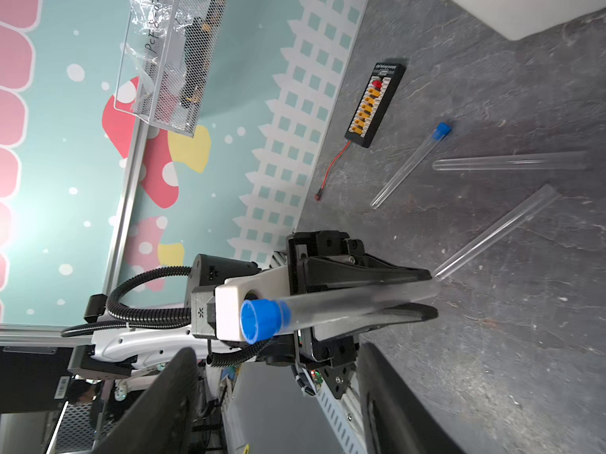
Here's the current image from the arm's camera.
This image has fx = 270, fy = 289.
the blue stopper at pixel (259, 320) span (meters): 0.02
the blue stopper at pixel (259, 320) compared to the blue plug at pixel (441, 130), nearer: blue stopper
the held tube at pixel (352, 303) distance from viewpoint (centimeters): 15
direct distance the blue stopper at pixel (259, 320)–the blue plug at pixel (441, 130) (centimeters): 39
